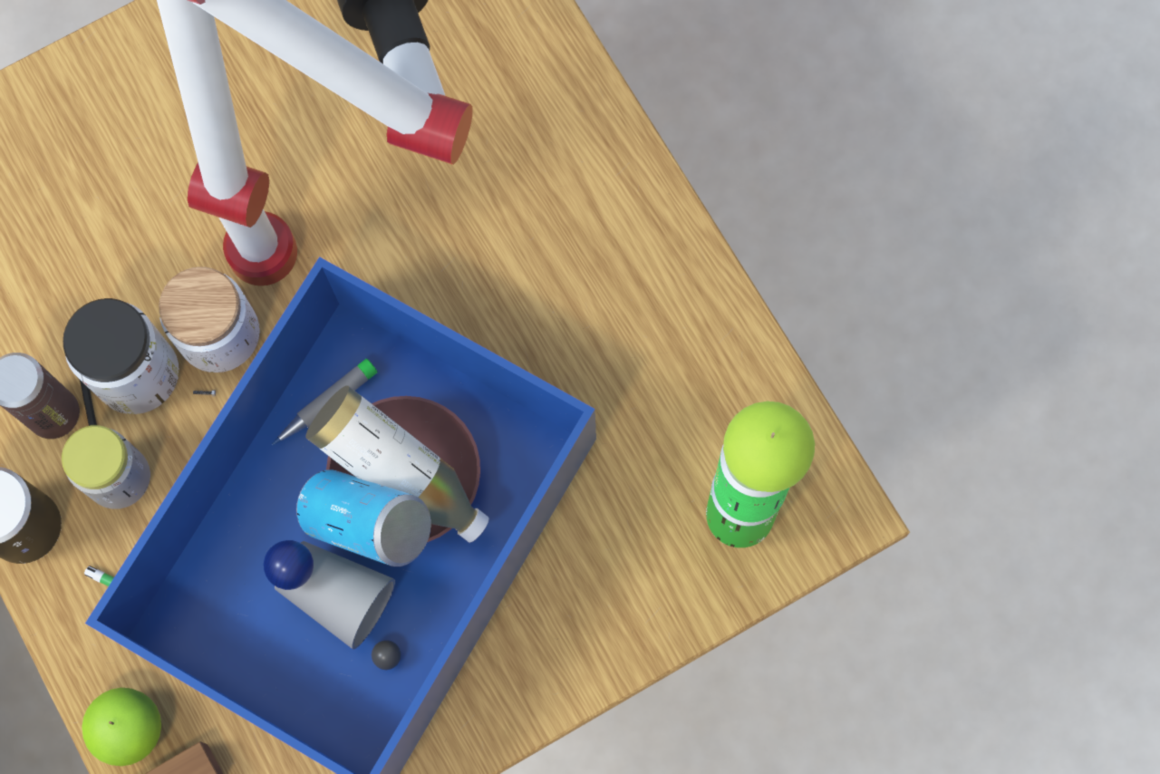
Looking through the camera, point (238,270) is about 1.91 meters away.
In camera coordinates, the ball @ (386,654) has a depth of 1.81 meters.
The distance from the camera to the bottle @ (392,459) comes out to 1.76 meters.
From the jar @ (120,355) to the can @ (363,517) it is 0.29 meters.
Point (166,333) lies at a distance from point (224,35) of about 0.36 meters.
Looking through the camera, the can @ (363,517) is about 1.72 meters away.
